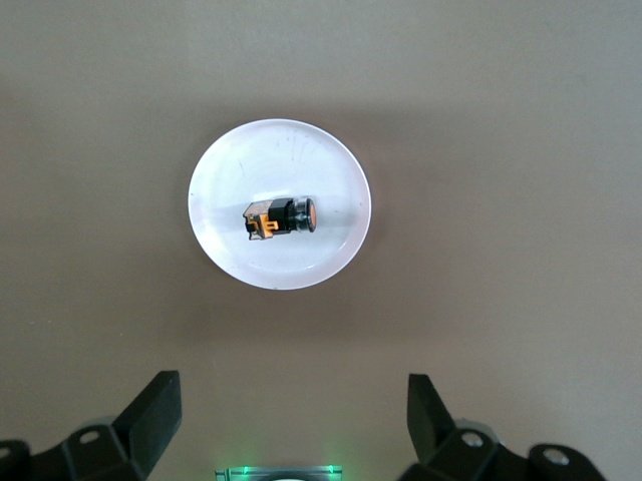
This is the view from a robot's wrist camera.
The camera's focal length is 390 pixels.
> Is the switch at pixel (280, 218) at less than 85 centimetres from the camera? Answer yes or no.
Yes.
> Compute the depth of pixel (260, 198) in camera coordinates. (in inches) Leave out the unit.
16.0
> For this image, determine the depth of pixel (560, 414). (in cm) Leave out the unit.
56.4
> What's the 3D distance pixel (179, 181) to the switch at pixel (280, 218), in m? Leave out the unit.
0.115
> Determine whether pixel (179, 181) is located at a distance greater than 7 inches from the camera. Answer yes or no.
Yes.
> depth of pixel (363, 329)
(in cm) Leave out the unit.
48.4
